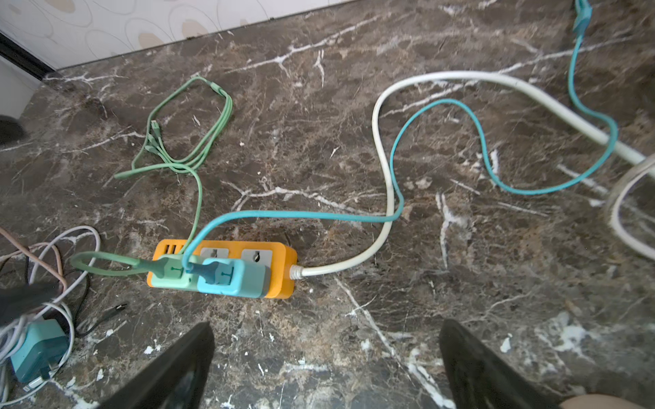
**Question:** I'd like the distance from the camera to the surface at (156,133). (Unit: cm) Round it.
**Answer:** 37 cm

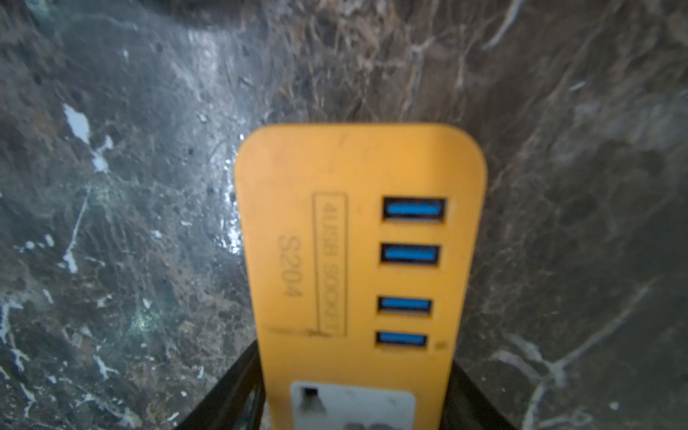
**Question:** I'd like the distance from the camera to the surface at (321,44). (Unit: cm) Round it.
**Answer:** 7 cm

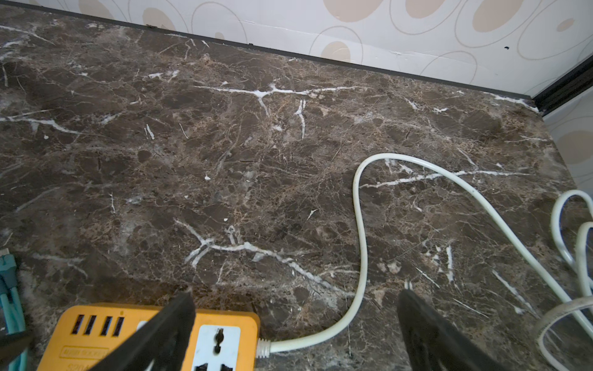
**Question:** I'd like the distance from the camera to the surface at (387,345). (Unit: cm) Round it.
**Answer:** 21 cm

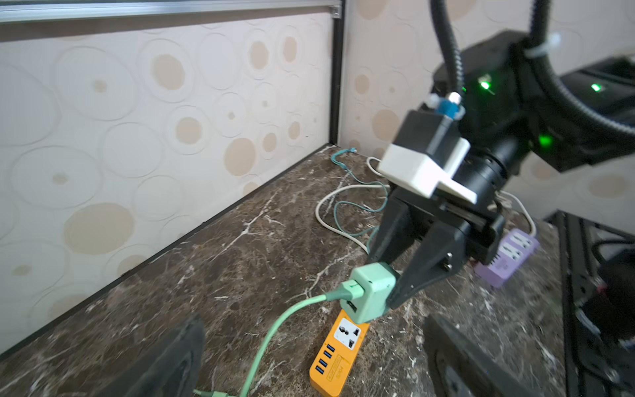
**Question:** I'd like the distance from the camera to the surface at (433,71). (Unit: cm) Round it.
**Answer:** 63 cm

